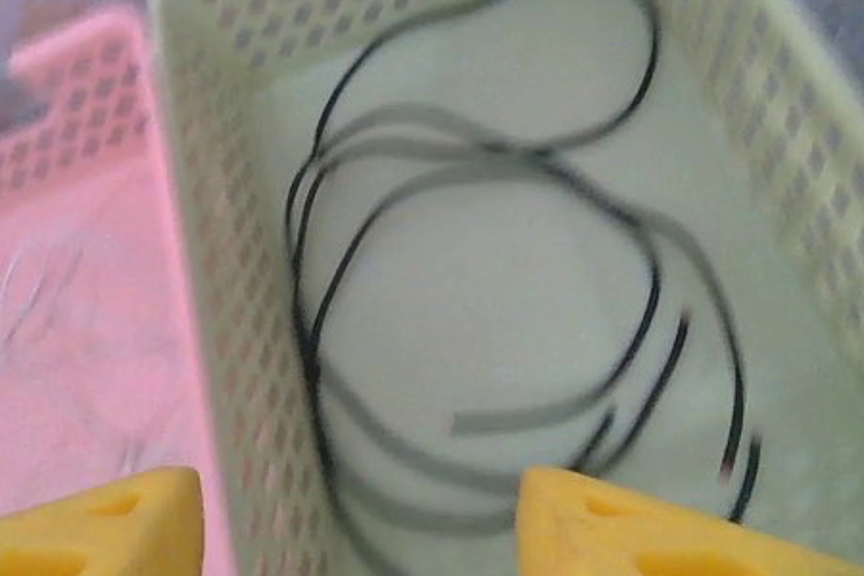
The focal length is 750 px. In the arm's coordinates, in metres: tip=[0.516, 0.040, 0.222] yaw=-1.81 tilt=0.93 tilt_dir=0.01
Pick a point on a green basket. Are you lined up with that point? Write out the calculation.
Green basket: pixel (219, 248)
Going straight down, the gripper lands at: (537, 544)
Gap right in the image: about -0.099 m
Gap up in the image: about 0.100 m
Image right, in the arm's axes = (cos(yaw), sin(yaw)) = (cos(-1.81), sin(-1.81)) = (-0.237, -0.972)
Image up, in the arm's axes = (-sin(yaw), cos(yaw)) = (0.972, -0.237)
Move = gap right * image right + gap up * image up = -0.099 * (-0.237, -0.972) + 0.100 * (0.972, -0.237) = (0.121, 0.073) m
New position = tip + move = (0.516, 0.040) + (0.121, 0.073) = (0.637, 0.113) m
Distance to move = sqrt(0.121^2 + 0.073^2) = 0.141 m
Lined up (within 0.02 m)? 0.141 >= 0.02, so no
